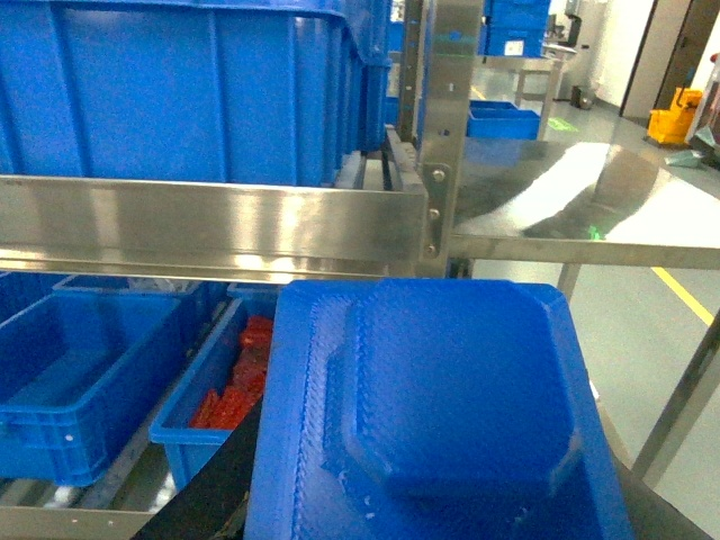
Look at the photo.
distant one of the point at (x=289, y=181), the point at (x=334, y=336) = point at (x=289, y=181)
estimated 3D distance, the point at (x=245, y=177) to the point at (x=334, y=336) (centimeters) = 39
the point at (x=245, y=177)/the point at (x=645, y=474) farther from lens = point at (x=645, y=474)
